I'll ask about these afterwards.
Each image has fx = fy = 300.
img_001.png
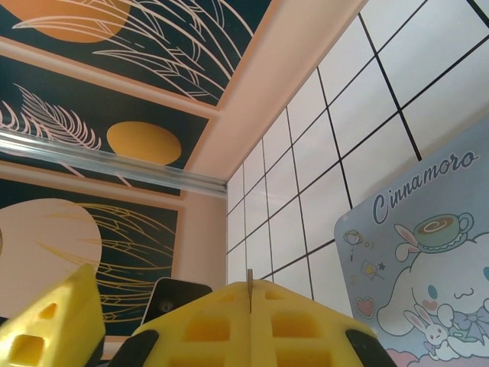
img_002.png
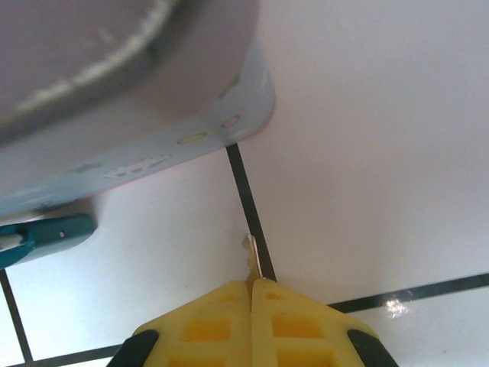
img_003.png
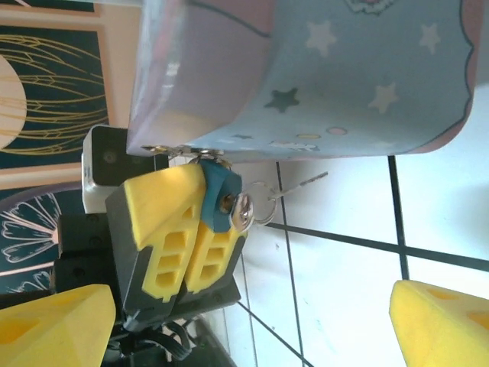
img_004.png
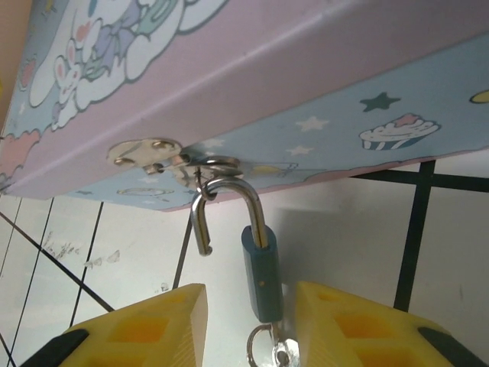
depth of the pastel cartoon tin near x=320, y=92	2.0 inches
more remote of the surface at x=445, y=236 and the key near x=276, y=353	the key near x=276, y=353
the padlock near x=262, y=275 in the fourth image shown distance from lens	3.7 inches
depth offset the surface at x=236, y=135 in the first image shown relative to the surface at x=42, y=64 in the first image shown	7.0 inches
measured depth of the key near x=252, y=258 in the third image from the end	3.8 inches
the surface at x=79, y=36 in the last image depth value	3.4 inches
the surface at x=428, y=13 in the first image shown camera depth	12.7 inches
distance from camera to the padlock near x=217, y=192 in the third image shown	4.5 inches
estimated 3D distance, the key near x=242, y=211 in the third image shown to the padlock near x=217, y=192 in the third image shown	0.6 inches
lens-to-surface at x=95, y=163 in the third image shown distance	7.3 inches
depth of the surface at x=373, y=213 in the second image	3.5 inches
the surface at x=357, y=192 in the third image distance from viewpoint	6.0 inches
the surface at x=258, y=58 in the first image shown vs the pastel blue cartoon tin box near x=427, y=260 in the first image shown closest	the pastel blue cartoon tin box near x=427, y=260 in the first image shown
